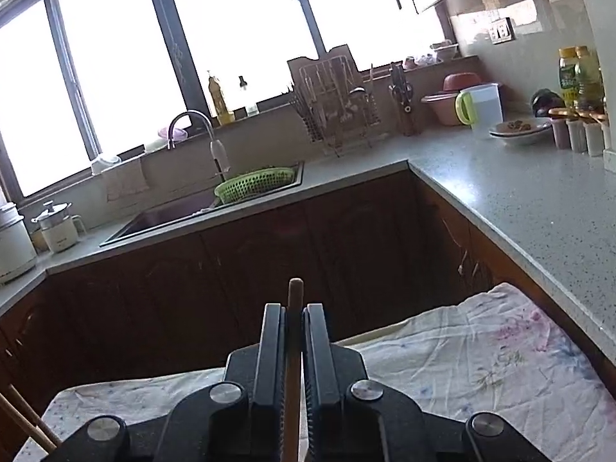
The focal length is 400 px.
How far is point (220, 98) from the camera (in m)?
1.64
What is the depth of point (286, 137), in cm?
160.7
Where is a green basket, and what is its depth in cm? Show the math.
Location: (249, 185)
Edges: (217, 196), (295, 170)
Size in the image = sqrt((295 - 217)**2 + (196 - 170)**2) = 82 px
Real size ~ 27.6 cm
Distance = focal length * real size / size in the image = 400 * 27.6 / 82 = 134.6 cm
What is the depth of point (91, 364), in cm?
137.9
